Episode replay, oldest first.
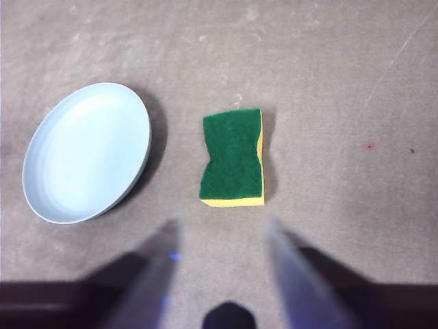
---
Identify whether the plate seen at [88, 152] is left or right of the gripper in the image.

left

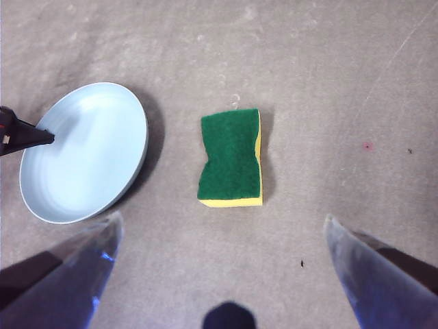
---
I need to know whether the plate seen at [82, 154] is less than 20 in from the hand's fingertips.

yes

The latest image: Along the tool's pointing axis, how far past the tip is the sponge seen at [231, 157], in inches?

7.2 in

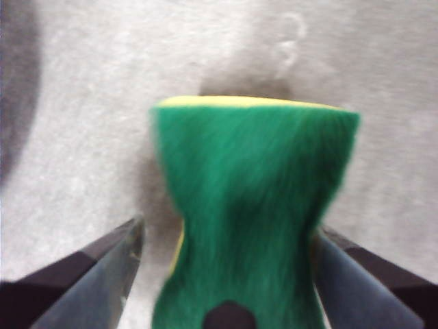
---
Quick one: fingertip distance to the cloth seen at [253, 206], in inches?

1.4 in

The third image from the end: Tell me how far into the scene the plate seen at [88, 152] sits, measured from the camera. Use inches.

17.0 in

